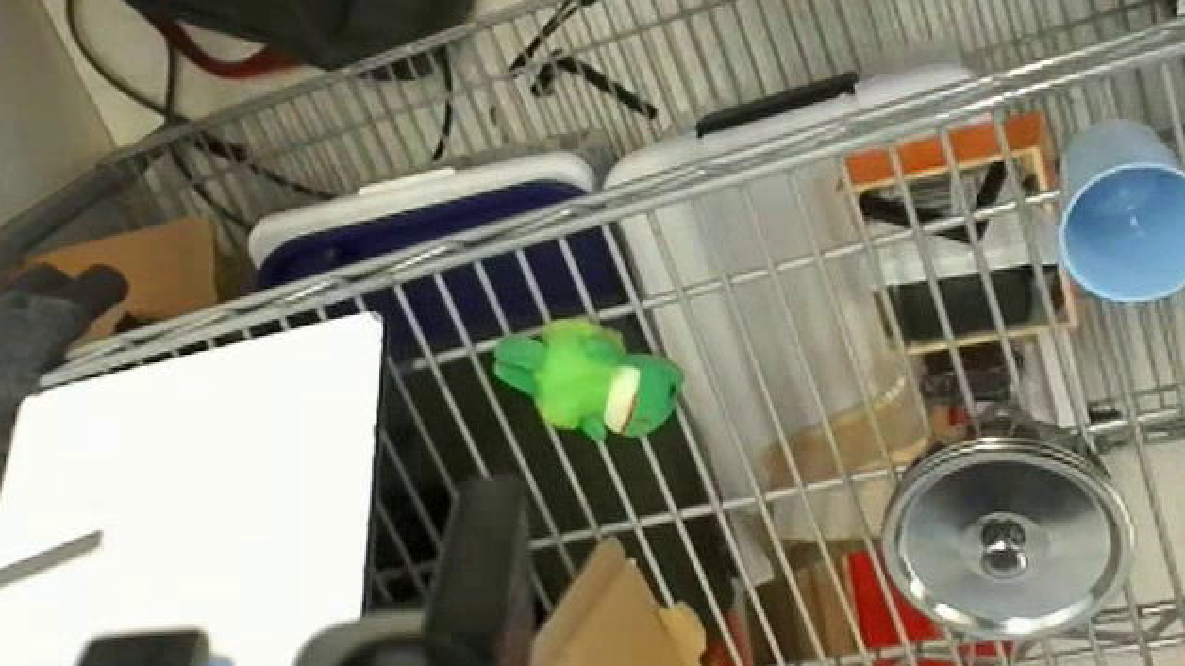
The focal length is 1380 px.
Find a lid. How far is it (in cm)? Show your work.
Pixel: (955, 548)
Opposite edges: (881, 539), (1130, 531)
Size in the image = √((1130 - 881)² + (539 - 531)²) = 249 px
Real size ≈ 10.1 cm
Distance = focal length · real size / size in the image = 1380 · 10.1 / 249 = 56.0 cm
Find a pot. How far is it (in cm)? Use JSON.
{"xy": [1019, 427], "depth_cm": 56.7}
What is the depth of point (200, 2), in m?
1.225
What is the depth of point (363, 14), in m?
1.196
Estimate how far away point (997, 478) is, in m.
0.563
